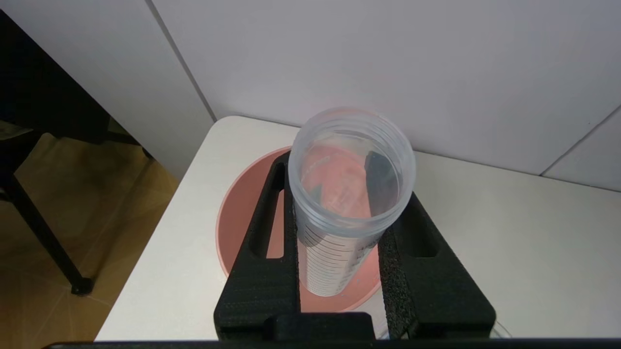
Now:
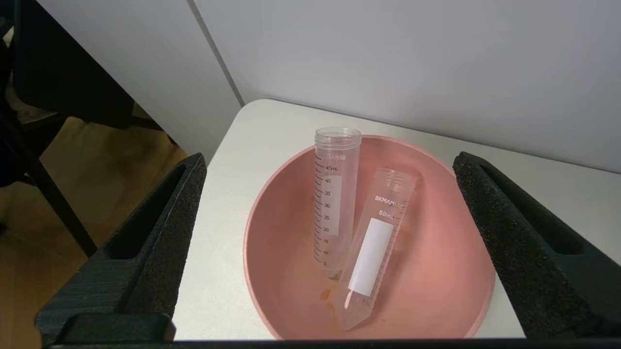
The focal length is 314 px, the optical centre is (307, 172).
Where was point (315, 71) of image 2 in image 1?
[273, 94]
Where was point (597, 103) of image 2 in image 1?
[476, 118]
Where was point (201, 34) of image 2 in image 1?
[178, 63]
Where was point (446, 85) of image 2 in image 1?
[373, 104]
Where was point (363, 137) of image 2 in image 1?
[308, 146]
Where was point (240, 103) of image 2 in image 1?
[213, 119]
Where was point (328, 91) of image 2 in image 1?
[285, 110]
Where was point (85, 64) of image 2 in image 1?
[62, 82]
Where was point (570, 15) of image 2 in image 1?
[441, 59]
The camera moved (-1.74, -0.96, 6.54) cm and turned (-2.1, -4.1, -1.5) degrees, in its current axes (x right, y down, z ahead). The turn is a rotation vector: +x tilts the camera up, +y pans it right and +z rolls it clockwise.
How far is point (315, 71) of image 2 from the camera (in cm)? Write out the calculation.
In image 1: (273, 94)
Lens distortion: small
Without the rotation = (273, 94) rotated by (2.1, 4.1, 1.5) degrees = (298, 82)
Parallax in x = 298 − 315 = -17 px
Pixels from centre = 298 − 307 = -9 px
Depth = (focal length × move right − pixels from centre × move ahead) ÷ parallax = (314 × (-1.74) − (-9) × 6.54) ÷ (-17) = (-546.36 − (-58.86)) ÷ (-17) = -487.5 ÷ (-17) = 28.7 cm
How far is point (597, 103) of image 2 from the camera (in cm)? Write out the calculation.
In image 1: (476, 118)
Lens distortion: small
Without the rotation = (476, 118) rotated by (2.1, 4.1, 1.5) degrees = (509, 108)
Parallax in x = 509 − 597 = -88 px
Pixels from centre = 509 − 307 = 202 px
Depth = (focal length × move right − pixels from centre × move ahead) ÷ parallax = (314 × (-1.74) − 202 × 6.54) ÷ (-88) = (-546.36 − 1321.08) ÷ (-88) = -1867.44 ÷ (-88) = 21.2 cm
